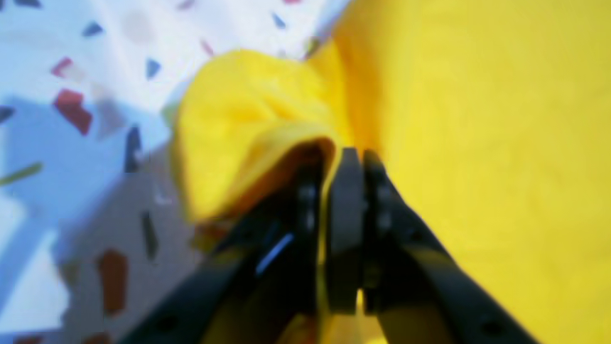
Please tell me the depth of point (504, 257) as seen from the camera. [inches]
roughly 6.1 inches
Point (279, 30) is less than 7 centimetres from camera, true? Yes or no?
no
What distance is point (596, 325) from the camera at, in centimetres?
roughly 15.5 centimetres
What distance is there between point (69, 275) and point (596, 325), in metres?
roughly 0.210 metres
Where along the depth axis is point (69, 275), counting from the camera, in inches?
roughly 5.0 inches
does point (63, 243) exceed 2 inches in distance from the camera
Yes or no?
yes
